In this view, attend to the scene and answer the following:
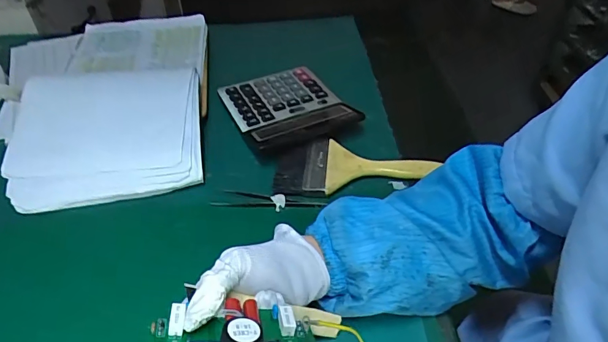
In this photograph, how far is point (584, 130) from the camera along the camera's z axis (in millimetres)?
294

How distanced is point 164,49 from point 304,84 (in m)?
0.273

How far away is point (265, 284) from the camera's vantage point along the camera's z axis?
340 mm

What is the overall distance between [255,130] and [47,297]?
304 mm

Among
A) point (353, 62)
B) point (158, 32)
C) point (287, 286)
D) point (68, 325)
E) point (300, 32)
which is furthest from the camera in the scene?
point (353, 62)

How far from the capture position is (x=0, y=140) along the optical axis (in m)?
0.602

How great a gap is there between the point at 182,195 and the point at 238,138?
10.9 centimetres

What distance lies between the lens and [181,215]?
50.5cm

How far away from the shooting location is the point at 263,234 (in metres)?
0.507

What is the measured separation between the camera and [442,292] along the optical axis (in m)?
0.372

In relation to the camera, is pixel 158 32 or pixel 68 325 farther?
pixel 158 32

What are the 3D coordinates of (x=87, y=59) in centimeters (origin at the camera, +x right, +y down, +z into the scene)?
(-36.4, -18.8, 73.3)

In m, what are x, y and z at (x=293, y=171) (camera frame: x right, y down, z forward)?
(-0.013, 0.001, 0.510)

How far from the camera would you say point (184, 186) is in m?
0.511

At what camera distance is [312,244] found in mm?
383

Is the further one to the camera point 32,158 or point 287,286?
point 32,158

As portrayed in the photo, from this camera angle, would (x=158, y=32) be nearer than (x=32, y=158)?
No

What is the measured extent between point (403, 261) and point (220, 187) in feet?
0.788

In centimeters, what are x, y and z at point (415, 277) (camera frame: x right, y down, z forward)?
(9.1, 8.8, 35.8)

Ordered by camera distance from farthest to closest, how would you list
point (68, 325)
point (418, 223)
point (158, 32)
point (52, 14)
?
point (52, 14) → point (158, 32) → point (68, 325) → point (418, 223)

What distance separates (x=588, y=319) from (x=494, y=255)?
137 millimetres

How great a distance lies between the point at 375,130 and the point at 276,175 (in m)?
0.158

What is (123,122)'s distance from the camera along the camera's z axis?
0.532 meters
